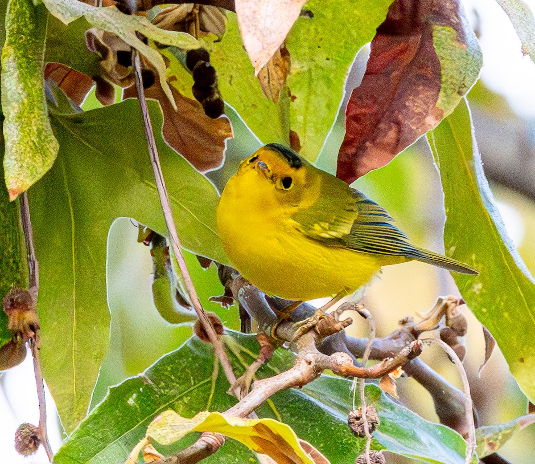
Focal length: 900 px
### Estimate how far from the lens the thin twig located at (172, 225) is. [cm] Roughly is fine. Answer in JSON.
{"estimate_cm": 36}

